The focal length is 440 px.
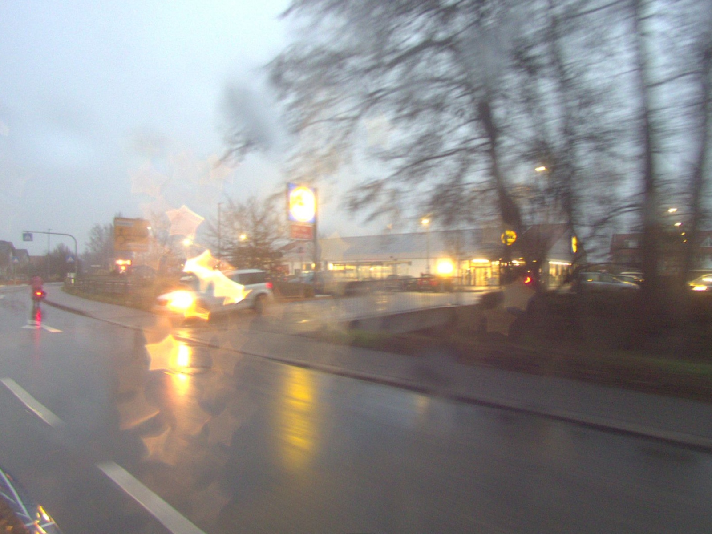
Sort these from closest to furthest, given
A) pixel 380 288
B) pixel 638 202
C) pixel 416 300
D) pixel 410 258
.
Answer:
1. pixel 638 202
2. pixel 380 288
3. pixel 416 300
4. pixel 410 258

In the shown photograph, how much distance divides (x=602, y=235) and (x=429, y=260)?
4632 cm

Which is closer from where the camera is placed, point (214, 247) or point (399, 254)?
point (214, 247)

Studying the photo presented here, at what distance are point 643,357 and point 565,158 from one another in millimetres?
3732

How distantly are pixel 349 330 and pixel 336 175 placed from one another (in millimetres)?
3861

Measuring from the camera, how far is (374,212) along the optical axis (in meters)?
13.6

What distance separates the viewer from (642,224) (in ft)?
27.8

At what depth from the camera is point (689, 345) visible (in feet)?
24.0

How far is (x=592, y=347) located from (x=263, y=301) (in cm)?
1141

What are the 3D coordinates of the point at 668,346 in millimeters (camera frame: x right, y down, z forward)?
(5324, 1318, 7514)

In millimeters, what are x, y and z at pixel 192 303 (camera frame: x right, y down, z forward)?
(-5278, 1143, 14427)

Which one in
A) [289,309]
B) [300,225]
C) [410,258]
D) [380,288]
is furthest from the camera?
[410,258]

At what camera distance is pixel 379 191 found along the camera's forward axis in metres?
12.7

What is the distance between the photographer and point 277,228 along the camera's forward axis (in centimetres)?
2789

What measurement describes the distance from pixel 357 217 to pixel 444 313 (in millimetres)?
5015

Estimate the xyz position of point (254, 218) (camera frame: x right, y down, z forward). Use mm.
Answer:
(-5982, -2772, 26058)

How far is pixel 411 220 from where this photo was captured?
13.3m

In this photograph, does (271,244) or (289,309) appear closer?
(289,309)

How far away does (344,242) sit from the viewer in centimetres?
1176

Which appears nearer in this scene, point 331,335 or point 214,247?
point 331,335

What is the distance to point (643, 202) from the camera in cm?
855

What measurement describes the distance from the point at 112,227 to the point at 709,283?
21.3 meters

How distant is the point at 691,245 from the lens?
724 centimetres
